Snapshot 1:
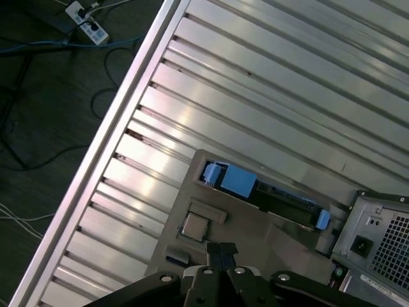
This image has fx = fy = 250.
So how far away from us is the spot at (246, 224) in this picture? About 14.5 inches from the camera.
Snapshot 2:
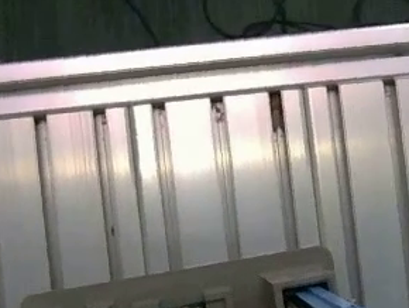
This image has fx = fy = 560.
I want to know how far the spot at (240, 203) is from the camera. The spot at (240, 203) sits about 14.9 inches away.
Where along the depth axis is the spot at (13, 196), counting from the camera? Roughly 14.8 inches from the viewpoint.
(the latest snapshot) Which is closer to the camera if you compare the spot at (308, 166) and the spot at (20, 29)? The spot at (308, 166).
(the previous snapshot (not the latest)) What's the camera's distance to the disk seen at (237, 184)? 8.6 inches.
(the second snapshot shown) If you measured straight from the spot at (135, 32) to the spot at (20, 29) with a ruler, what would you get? ~9.9 inches
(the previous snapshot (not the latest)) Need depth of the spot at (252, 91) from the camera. I'd estimate 15.3 inches.
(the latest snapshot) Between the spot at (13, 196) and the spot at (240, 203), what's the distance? Around 6.0 inches, point to point.
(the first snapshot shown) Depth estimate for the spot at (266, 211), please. I'd say 8.8 inches.
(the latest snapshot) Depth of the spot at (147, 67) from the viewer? 15.3 inches.
